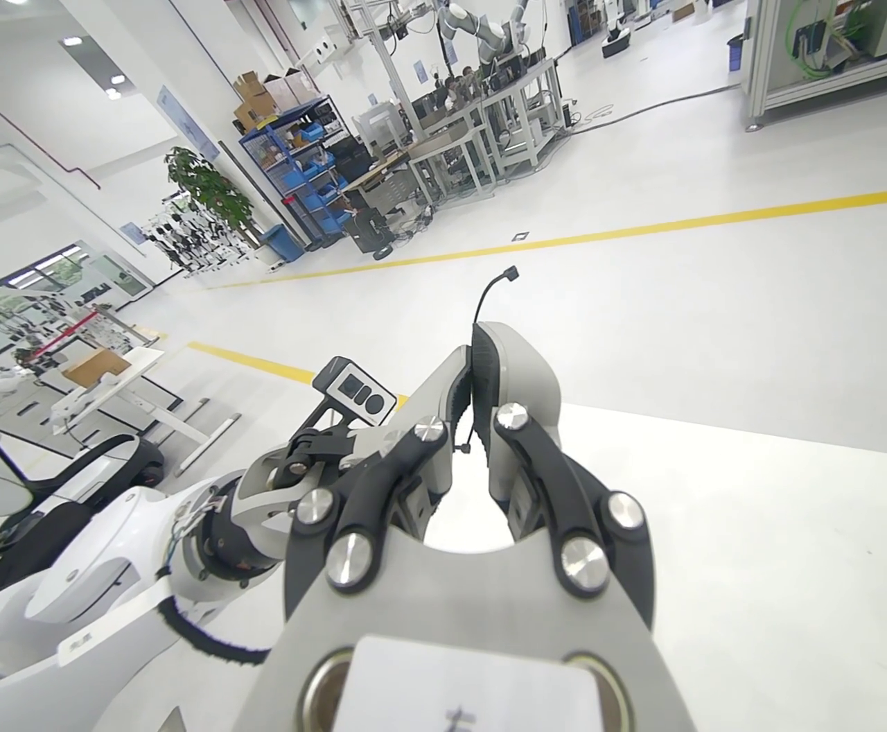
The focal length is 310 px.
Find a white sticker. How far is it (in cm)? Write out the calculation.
Position in the image: (402, 685)
Opposite edges: (346, 684), (595, 684)
Size in pixels = 595 − 346 = 249 px
True size ≈ 3.5 cm
Depth = focal length × true size ÷ size in pixels = 310 × 3.5 ÷ 249 = 4.4 cm
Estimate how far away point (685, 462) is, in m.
0.372
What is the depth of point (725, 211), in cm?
169.1
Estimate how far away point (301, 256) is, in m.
5.047
